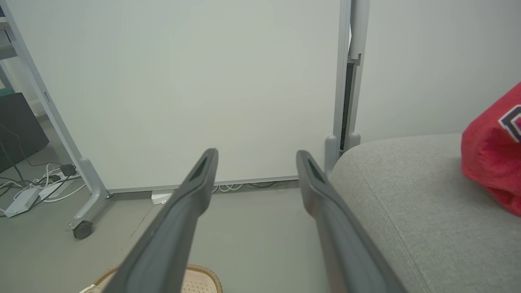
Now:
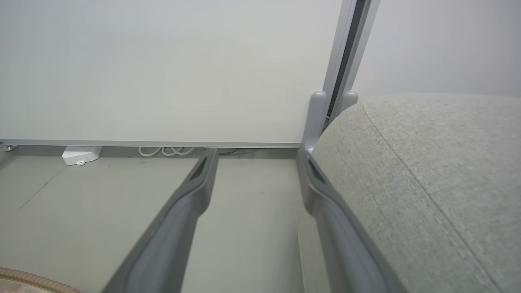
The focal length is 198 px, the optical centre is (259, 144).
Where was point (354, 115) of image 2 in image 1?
[347, 157]
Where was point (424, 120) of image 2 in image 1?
[378, 159]
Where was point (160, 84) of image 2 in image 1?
[223, 143]
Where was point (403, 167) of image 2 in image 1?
[365, 182]
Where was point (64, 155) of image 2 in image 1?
[152, 197]
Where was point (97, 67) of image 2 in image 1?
[184, 137]
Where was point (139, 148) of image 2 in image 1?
hidden
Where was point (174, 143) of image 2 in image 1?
[227, 182]
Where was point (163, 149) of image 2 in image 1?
[219, 187]
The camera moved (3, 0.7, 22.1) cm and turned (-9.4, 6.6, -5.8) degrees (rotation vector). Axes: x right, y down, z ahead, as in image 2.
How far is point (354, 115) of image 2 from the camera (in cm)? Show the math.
Same point in image 1: (347, 157)
Lens distortion: small
With the camera's turn undone = (347, 157) rotated by (9.4, -6.6, 5.8) degrees = (321, 132)
Parallax in x = 321 - 354 = -33 px
Pixels from centre = 321 - 259 = 62 px
Depth = (focal length · move right - pixels from centre · move ahead) / parallax = (198 · 3 - 62 · 22.1) / (-33) = (594 - 1370.2) / (-33) = -776.2 / (-33) = 23.5 cm
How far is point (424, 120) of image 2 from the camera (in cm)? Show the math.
Same point in image 1: (378, 159)
Lens distortion: too large to triangulate
Depth ≈ 17.5 cm
